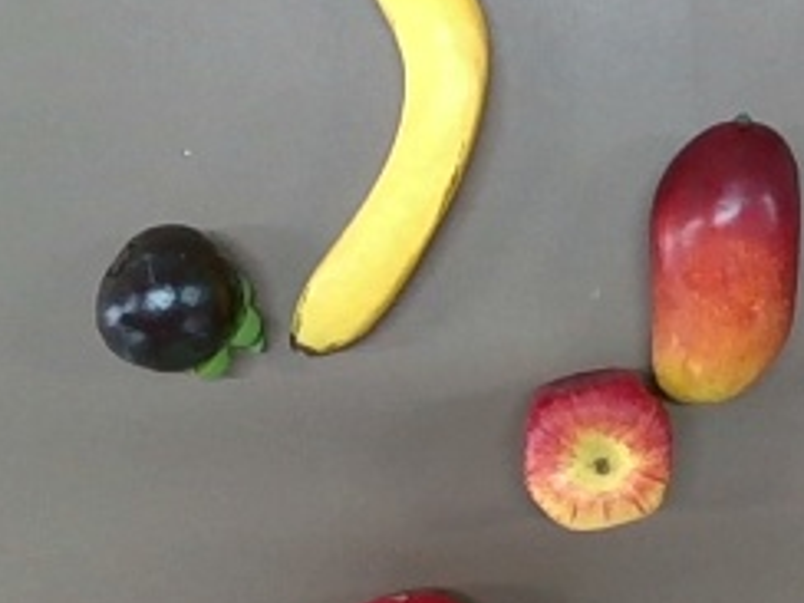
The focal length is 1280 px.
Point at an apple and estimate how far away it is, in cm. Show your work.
Location: (594, 426)
Endpoints: (598, 370), (598, 528)
Size in the image = 528 - 370 = 158 px
Actual size ≈ 6.6 cm
Distance from the camera = focal length × actual size / size in the image = 1280 × 6.6 / 158 = 53.5 cm
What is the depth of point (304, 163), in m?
0.570
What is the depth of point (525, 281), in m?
0.578
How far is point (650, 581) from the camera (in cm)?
59.9
